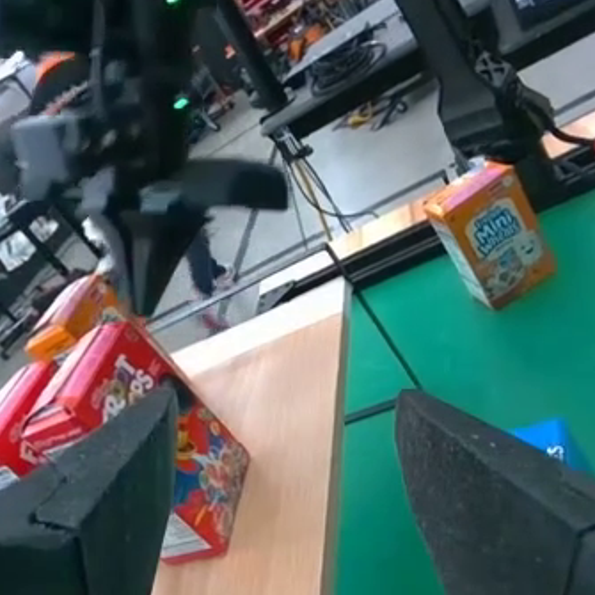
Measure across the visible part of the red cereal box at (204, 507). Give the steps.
True size ≈ 7.9 cm
Endpoints: (198, 558), (216, 419)
Size in pixels = √((216 - 198)² + (558 - 419)²) = 140 px
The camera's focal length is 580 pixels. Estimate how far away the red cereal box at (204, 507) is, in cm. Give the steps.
Distance from the camera = focal length · true size / size in pixels = 580 · 7.9 / 140 = 32.7 cm
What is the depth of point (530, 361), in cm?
48.2
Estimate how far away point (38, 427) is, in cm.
27.8
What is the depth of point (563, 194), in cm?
61.7
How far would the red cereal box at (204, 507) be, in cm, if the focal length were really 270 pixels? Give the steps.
Distance from the camera = focal length · true size / size in pixels = 270 · 7.9 / 140 = 15.2 cm
